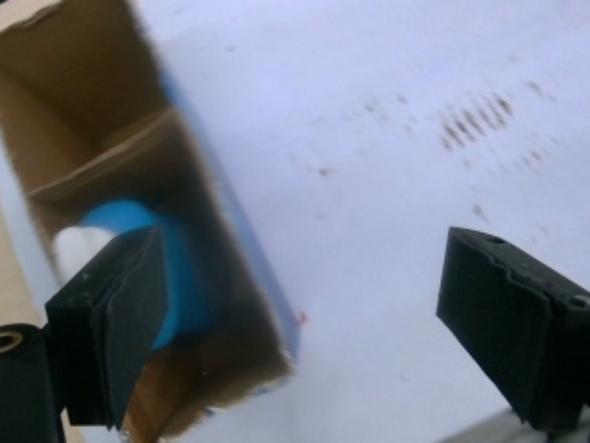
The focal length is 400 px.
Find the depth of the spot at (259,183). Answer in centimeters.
From the viewpoint of this photo, the spot at (259,183) is 37.8 cm away.
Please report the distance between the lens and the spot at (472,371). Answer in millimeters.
The z-distance from the camera to the spot at (472,371) is 362 mm.
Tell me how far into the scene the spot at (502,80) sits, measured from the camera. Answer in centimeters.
In this image, the depth of the spot at (502,80) is roughly 39.2 cm.
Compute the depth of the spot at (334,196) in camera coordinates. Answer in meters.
The range from the camera to the spot at (334,196) is 0.377 m.
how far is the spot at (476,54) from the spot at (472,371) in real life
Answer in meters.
A string stretched from the spot at (472,371) to the spot at (476,54) would measure 0.294 m.
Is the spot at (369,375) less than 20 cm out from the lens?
no
